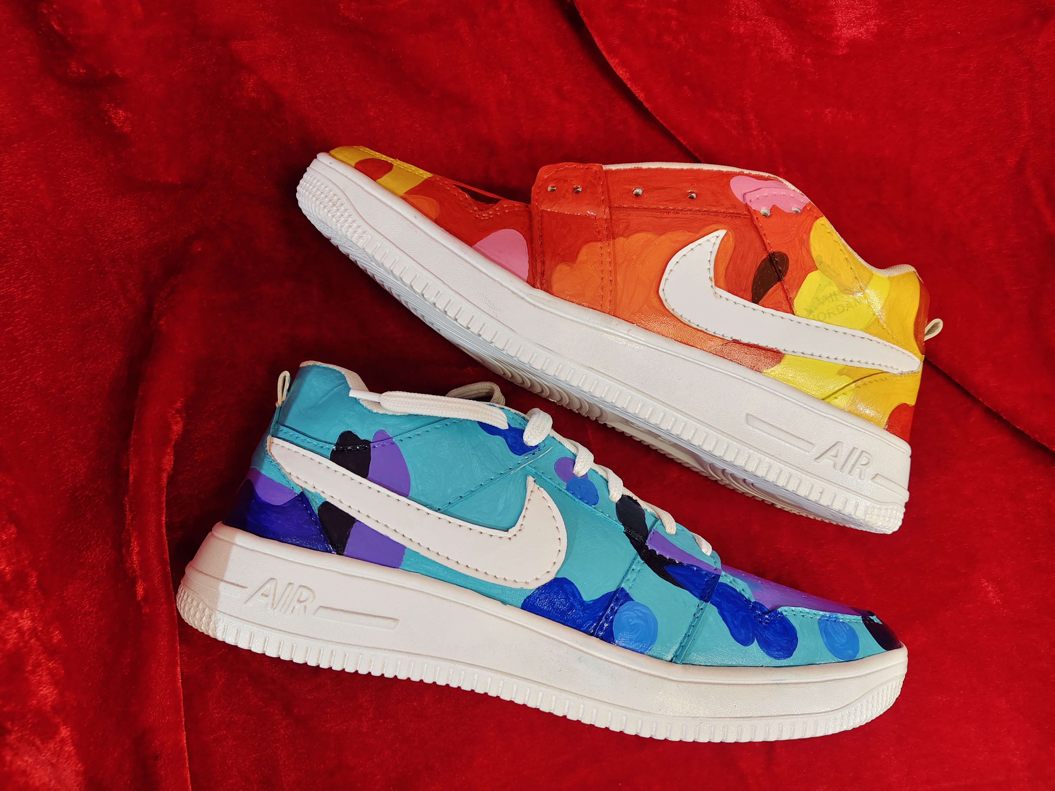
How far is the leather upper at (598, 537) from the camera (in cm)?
29.0
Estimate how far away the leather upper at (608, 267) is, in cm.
31.0
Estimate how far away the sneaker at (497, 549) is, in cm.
29.0
